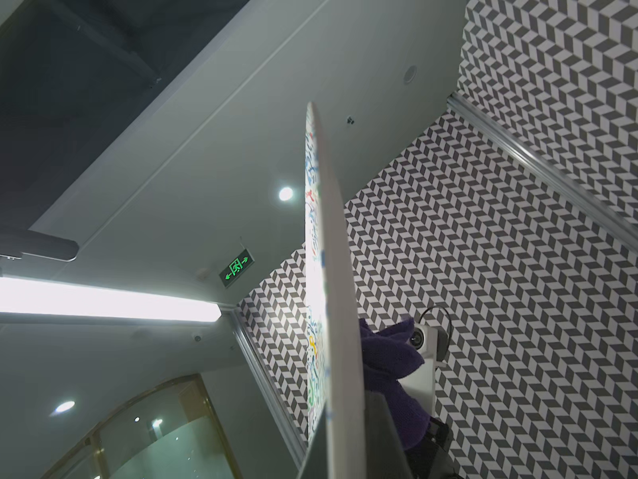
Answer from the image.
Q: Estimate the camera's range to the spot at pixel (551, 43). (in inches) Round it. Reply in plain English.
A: The estimated depth of the spot at pixel (551, 43) from the camera is 19in.
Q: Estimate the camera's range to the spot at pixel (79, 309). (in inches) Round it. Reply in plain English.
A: The estimated depth of the spot at pixel (79, 309) from the camera is 21in.
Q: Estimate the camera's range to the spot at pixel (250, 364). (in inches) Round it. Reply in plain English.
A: The estimated depth of the spot at pixel (250, 364) from the camera is 33in.
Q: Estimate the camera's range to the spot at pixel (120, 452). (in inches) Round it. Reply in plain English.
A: The estimated depth of the spot at pixel (120, 452) from the camera is 101in.
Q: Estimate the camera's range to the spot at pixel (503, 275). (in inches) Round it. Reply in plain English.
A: The estimated depth of the spot at pixel (503, 275) from the camera is 27in.
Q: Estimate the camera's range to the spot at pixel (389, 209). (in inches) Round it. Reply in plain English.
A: The estimated depth of the spot at pixel (389, 209) from the camera is 33in.
